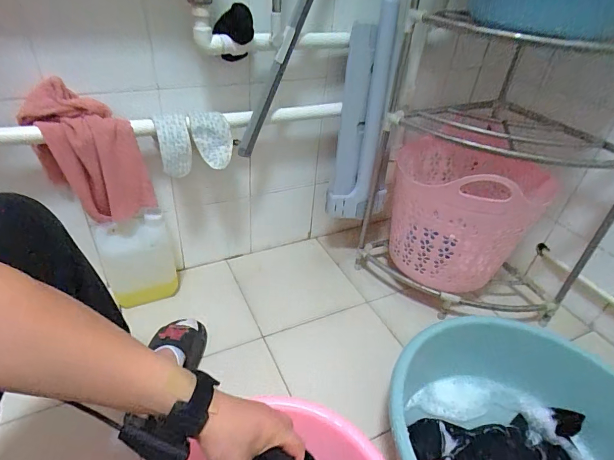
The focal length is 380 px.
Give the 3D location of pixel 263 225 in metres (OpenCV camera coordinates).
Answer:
(-0.135, -0.015, 1.135)

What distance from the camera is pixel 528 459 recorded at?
707 millimetres

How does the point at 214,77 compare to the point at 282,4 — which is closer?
the point at 282,4

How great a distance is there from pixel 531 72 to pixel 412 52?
0.262m

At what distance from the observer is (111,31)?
0.686 meters

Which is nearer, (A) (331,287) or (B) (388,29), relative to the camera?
(B) (388,29)

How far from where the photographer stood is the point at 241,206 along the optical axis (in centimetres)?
100.2

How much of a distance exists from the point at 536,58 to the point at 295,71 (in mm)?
524

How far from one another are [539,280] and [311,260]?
63.3 cm

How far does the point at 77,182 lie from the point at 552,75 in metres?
1.035

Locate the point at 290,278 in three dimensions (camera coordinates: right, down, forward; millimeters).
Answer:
(-54, 149, 1175)

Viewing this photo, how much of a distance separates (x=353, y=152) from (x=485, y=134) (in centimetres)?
31.2

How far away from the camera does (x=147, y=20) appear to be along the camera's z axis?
71.2 cm

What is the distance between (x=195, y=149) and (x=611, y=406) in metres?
0.946

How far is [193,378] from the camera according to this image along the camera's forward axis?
0.364 meters

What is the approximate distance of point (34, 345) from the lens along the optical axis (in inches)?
10.92

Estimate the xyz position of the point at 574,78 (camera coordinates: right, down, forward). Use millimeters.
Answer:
(553, -316, 816)

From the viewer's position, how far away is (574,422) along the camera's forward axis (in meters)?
0.746

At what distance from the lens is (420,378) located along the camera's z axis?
0.801 metres

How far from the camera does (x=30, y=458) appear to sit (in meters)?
0.620

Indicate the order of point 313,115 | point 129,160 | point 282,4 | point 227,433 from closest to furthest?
point 227,433 < point 282,4 < point 129,160 < point 313,115

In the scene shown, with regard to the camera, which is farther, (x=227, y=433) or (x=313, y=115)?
(x=313, y=115)

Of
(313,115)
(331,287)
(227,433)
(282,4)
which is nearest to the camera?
(227,433)
